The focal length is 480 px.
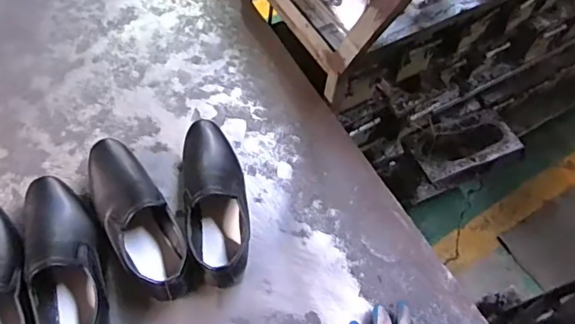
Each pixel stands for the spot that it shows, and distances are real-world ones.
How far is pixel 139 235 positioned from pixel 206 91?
1.040 ft

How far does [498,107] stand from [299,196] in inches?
42.34

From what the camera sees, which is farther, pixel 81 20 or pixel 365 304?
pixel 81 20

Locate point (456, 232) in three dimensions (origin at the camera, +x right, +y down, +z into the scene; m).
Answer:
(0.575, 0.240, 1.630)

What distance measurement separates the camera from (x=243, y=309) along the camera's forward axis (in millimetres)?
725

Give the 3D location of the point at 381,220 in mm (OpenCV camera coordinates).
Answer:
(162, 102, 829)

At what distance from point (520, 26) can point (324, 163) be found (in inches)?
30.24

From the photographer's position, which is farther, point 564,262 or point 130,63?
point 564,262

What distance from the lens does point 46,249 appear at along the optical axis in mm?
691

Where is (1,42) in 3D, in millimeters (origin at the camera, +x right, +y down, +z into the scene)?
(-562, -235, 943)

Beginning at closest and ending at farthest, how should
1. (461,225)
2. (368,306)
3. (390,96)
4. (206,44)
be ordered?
(368,306)
(206,44)
(390,96)
(461,225)

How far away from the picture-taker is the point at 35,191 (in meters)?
0.74

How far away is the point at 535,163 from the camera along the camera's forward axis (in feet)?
5.93

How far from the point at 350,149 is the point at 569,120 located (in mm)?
1370

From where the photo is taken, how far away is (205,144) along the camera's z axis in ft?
2.70

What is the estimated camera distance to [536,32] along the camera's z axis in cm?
132.6

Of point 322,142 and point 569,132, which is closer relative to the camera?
point 322,142

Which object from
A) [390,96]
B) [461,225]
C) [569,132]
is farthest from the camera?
[569,132]

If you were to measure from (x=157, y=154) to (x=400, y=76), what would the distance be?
602 millimetres

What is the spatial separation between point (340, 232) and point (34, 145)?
0.55m

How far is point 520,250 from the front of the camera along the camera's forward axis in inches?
68.39

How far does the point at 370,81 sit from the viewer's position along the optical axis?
104.6 centimetres

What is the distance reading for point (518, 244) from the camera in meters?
1.75
